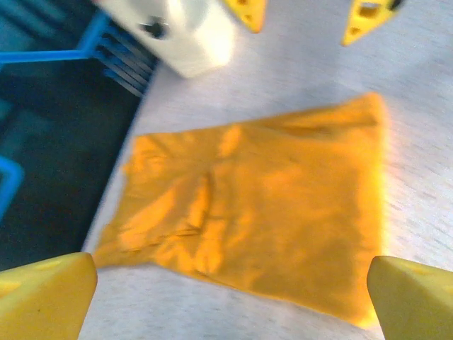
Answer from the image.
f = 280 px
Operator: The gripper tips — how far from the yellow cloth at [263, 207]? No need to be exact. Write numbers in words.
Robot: Nine inches.
